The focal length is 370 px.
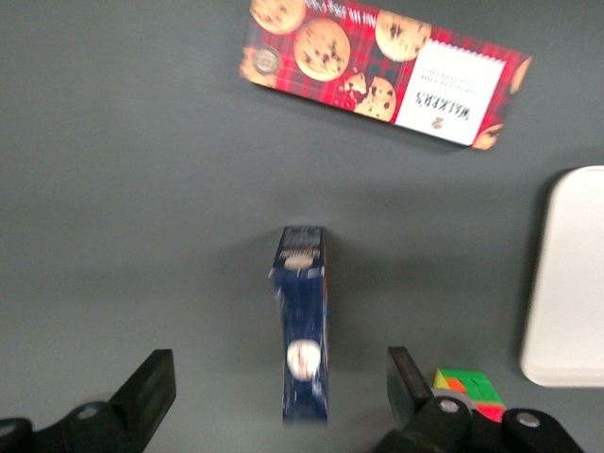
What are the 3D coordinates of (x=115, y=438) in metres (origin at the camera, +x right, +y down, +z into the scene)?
(-0.045, 0.049, 0.086)

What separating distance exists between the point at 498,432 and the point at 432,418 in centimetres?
1.8

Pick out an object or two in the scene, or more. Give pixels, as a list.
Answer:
- box (304,322)

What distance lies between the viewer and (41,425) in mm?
390

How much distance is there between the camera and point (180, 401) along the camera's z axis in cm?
37.4

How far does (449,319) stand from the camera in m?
0.350

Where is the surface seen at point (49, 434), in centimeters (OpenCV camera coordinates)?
(-7.1, 5.7, 10.2)

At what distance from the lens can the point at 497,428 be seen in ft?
0.325

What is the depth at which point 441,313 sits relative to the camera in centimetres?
34.8

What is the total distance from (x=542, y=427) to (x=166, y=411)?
4.91 inches

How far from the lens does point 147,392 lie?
0.124 m

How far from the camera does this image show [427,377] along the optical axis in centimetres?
37.0

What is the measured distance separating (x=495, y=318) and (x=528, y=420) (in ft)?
0.951

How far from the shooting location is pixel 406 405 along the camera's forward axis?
0.387 ft
